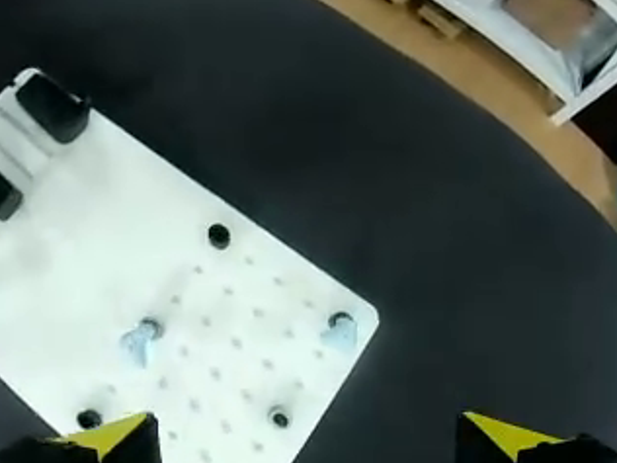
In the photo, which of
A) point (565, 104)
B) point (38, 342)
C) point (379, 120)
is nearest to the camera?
point (38, 342)

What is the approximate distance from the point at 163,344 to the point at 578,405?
0.28m

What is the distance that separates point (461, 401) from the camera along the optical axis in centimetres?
22.0

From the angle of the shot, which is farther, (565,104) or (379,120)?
(565,104)

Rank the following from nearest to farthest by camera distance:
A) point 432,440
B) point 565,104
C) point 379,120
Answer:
point 432,440 < point 379,120 < point 565,104

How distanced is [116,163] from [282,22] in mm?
162

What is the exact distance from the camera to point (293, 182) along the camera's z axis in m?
0.24

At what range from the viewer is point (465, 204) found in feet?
0.86

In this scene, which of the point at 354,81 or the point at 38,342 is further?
the point at 354,81

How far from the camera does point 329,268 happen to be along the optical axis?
0.23 m

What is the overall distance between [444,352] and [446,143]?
14.3 centimetres

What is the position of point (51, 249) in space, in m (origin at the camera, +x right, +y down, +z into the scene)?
(-0.145, 0.006, 0.201)

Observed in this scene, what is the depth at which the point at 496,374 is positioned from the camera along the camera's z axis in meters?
0.23

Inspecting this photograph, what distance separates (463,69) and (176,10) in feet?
4.30

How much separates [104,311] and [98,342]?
0.02m

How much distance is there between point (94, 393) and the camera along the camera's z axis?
0.599 ft

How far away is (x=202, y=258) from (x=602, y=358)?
29.8 cm

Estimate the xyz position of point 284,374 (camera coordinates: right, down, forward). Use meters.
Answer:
(-0.013, 0.073, 0.205)

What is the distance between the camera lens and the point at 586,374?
0.799 ft

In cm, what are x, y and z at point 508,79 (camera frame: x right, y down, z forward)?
(74.7, -60.0, 136.9)

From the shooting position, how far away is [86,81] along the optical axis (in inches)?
9.53

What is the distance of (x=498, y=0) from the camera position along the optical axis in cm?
126.9

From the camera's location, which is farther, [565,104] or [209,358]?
[565,104]
